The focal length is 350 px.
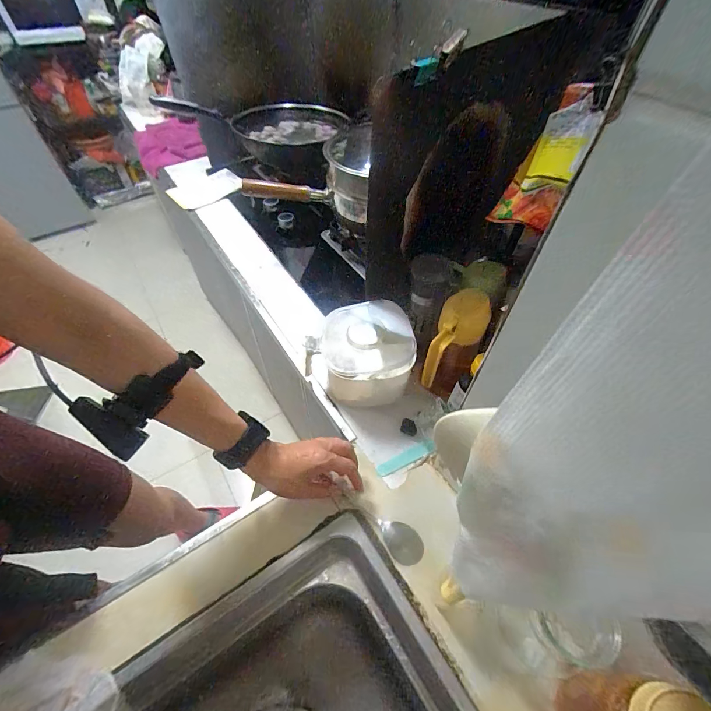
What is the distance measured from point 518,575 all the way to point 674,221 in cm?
18.3

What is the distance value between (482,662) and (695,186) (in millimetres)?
473

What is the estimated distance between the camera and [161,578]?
1.373 feet

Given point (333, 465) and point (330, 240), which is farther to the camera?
point (330, 240)

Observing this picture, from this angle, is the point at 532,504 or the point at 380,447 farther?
the point at 380,447

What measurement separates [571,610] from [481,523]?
0.053 metres

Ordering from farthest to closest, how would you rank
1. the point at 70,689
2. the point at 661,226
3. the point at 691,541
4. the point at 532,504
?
the point at 70,689
the point at 532,504
the point at 691,541
the point at 661,226

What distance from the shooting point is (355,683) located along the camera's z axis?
0.520m

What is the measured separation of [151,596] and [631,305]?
0.530m

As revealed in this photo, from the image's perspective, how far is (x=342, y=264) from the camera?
2.775 feet

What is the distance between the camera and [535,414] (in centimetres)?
14.8

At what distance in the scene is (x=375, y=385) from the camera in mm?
525

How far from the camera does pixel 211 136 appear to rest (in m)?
1.015

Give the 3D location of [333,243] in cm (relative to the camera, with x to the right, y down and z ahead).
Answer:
(-5.2, -26.3, 82.6)

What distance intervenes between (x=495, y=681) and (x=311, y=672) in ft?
0.975

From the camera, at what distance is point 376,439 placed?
0.535 m

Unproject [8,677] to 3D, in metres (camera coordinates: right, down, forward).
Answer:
(-0.354, 0.328, 0.357)

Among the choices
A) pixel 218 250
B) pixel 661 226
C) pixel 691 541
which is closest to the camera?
pixel 661 226

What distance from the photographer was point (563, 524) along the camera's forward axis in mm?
156

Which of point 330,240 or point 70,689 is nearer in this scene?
point 70,689

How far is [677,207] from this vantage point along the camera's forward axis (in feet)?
0.315

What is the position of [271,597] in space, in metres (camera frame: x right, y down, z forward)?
(-0.101, 0.291, 0.422)

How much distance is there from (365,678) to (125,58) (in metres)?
2.122
